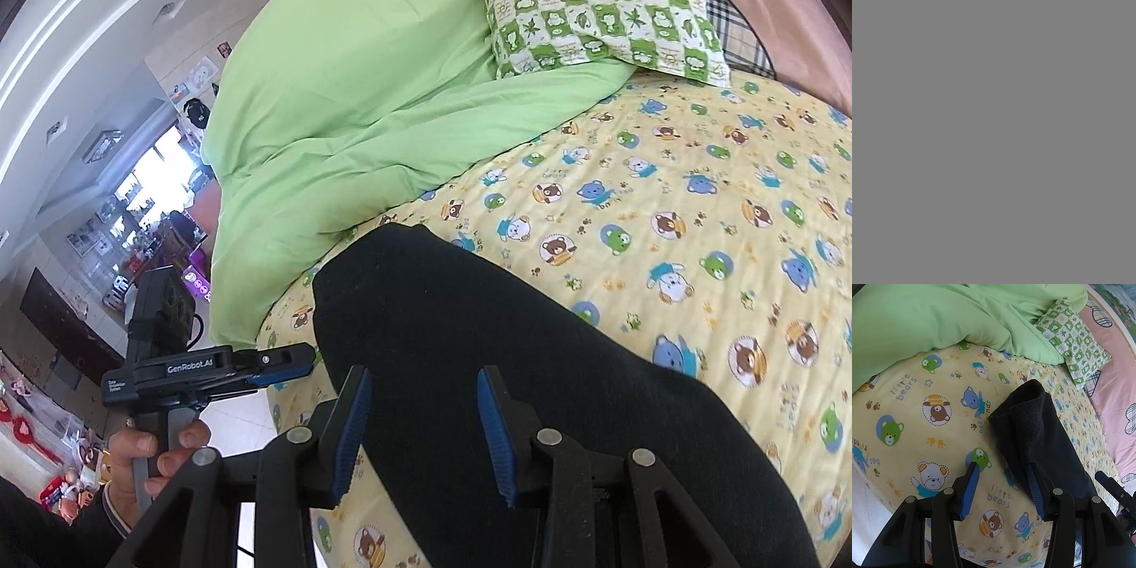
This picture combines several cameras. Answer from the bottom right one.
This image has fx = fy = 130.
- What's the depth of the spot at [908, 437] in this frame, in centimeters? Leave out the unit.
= 10
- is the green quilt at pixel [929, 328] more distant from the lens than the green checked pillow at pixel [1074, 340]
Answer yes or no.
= no
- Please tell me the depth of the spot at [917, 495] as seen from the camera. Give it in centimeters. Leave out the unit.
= 9
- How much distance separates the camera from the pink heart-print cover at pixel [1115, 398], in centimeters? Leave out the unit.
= 46
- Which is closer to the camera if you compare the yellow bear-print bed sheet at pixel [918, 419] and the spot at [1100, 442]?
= yellow bear-print bed sheet at pixel [918, 419]
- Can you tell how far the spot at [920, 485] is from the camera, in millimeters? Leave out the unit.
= 93
